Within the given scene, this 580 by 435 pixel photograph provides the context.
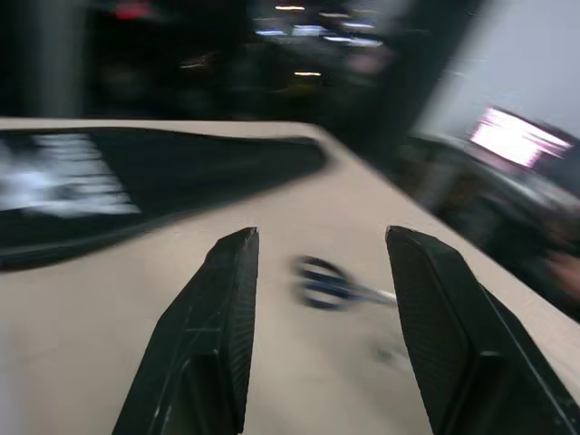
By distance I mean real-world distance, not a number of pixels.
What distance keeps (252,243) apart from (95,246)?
0.343 m

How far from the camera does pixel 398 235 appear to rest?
93 millimetres

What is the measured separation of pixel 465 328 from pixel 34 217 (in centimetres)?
40.3

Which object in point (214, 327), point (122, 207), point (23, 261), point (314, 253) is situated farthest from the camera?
point (314, 253)

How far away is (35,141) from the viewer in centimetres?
44.7

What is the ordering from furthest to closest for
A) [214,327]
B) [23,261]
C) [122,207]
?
[122,207]
[23,261]
[214,327]

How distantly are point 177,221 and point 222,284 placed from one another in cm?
40.9

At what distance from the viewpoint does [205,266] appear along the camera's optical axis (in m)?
0.076

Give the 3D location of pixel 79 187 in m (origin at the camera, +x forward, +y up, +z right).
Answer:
(0.402, 0.035, -0.239)

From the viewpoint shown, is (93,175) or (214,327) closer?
(214,327)

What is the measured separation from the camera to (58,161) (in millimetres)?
428

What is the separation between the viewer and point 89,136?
495 millimetres

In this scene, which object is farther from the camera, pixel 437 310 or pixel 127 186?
pixel 127 186

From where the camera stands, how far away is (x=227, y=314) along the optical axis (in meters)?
0.064

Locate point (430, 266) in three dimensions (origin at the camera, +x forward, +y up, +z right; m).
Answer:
(0.073, -0.010, 0.028)

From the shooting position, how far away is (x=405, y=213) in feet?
2.353

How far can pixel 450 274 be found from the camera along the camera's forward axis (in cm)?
7.1

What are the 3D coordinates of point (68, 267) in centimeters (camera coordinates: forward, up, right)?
(35.1, -4.9, -21.9)

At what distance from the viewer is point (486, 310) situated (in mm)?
64

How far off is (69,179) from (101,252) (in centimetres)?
10.0

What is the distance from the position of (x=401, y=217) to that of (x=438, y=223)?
0.315 ft

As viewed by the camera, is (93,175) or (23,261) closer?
(23,261)

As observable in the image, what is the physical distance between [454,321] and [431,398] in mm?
18
